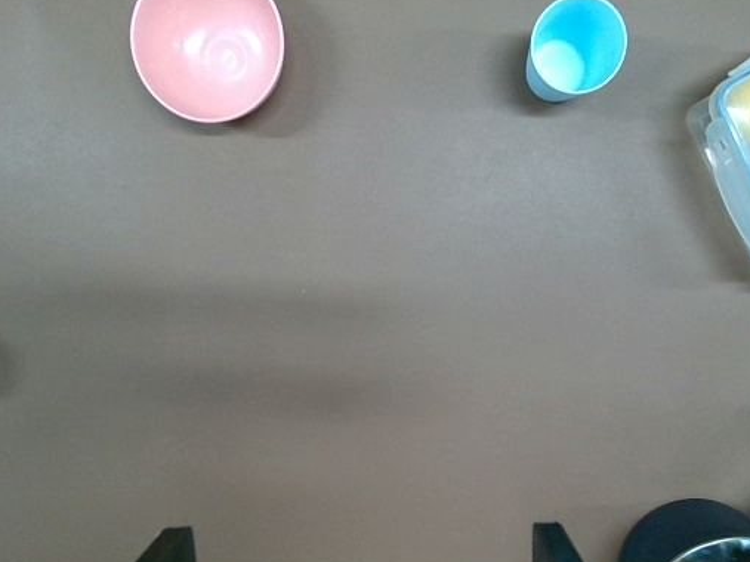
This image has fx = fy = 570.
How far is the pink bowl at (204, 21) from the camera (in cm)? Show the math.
Real size ≈ 13.1 cm
Edge pixels: (130, 44), (283, 44)
Size in pixels = 283 − 130 = 153 px
Distance = focal length × real size ÷ size in pixels = 570 × 13.1 ÷ 153 = 48.8 cm
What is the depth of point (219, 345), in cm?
58.6
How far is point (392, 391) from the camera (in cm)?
58.9
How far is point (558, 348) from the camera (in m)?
0.575
